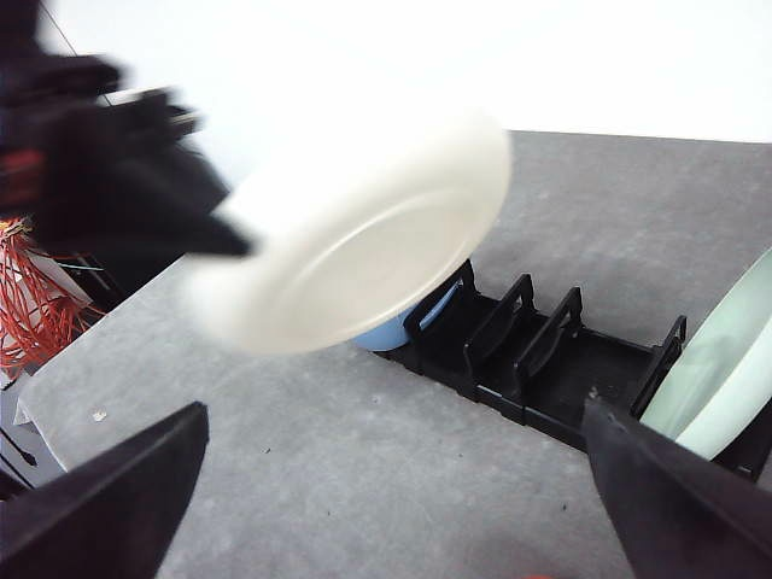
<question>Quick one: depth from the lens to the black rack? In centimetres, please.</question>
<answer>~46.5 cm</answer>
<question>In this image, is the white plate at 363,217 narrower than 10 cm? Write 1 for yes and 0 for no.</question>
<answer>0</answer>
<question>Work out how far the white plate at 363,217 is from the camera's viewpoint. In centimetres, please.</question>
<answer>~26.3 cm</answer>
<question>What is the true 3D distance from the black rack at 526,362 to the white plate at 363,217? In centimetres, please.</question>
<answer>~25.7 cm</answer>
